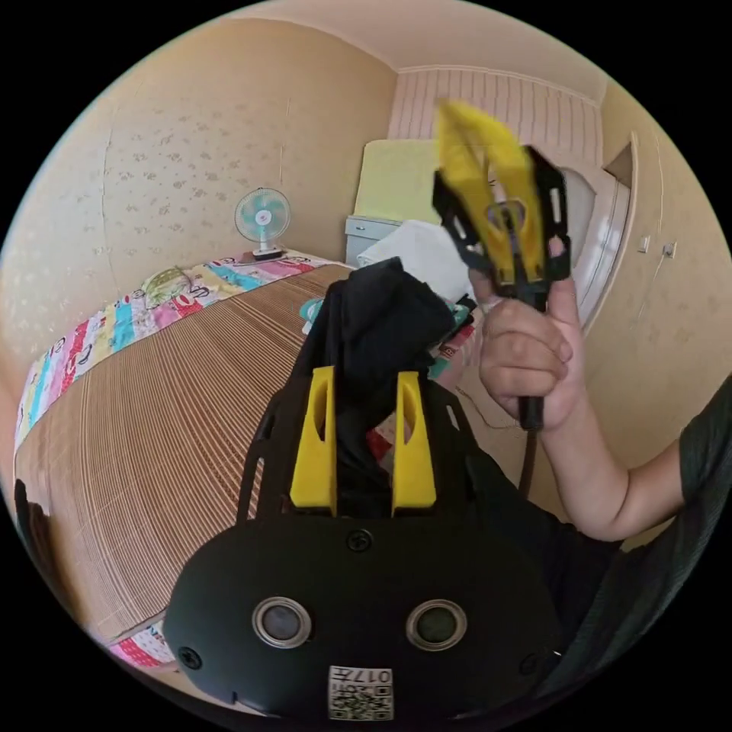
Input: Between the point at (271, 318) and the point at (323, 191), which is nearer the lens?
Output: the point at (271, 318)
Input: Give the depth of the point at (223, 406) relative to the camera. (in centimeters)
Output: 46.2 cm
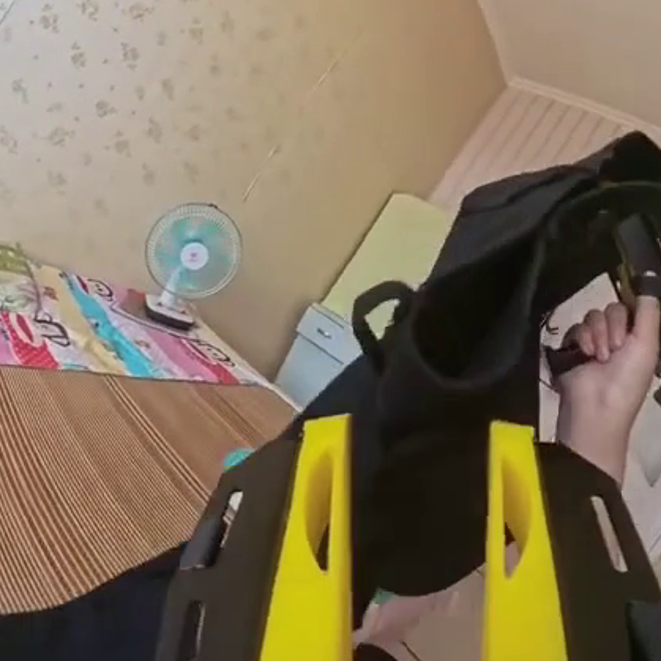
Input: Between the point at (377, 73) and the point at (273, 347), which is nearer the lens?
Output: the point at (377, 73)
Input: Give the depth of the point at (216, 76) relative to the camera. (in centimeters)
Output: 178.7 cm
